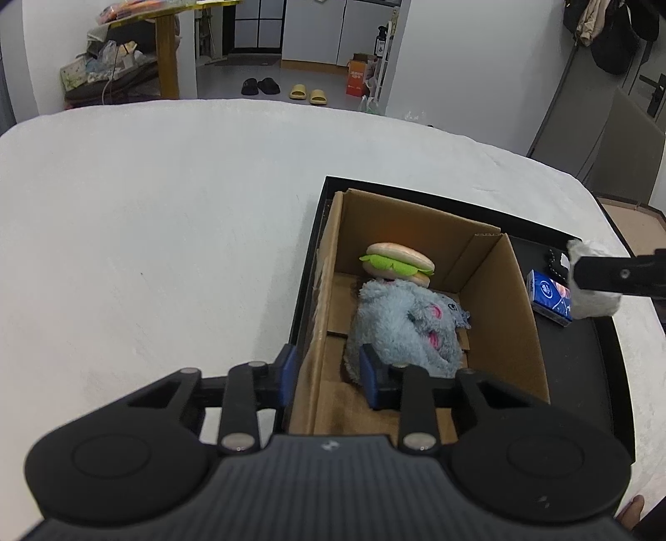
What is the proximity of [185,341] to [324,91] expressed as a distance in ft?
6.981

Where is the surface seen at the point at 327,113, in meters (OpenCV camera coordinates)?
(-0.003, -0.346, 0.589)

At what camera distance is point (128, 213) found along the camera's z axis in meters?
0.340

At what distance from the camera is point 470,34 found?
1022mm

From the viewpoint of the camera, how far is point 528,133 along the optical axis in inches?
54.47

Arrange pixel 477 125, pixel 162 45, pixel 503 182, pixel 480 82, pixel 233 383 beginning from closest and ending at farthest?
pixel 233 383
pixel 503 182
pixel 162 45
pixel 480 82
pixel 477 125

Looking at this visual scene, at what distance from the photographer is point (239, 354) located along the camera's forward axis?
250 millimetres

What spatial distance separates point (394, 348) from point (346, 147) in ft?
1.344

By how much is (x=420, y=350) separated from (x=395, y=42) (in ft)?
5.319

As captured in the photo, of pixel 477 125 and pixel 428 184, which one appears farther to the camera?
pixel 477 125

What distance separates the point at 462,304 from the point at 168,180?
0.417m

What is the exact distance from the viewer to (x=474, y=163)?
0.546 metres

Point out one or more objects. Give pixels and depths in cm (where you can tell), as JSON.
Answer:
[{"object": "black tray", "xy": [604, 358]}, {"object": "cardboard box", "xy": [504, 316], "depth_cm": 22.0}, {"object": "crumpled white paper ball", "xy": [593, 305], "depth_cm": 12.8}, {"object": "grey-blue furry plush", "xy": [406, 327], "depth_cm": 20.0}, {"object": "plush burger", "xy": [398, 264], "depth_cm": 23.5}, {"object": "blue tissue pack", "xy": [547, 296], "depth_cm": 30.4}]

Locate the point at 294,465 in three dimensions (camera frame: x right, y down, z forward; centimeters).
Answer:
(-0.7, 3.7, 5.2)

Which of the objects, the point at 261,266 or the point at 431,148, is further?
the point at 431,148

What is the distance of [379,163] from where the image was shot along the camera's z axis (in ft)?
1.572

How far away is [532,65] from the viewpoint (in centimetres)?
105.7

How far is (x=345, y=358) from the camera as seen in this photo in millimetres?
240
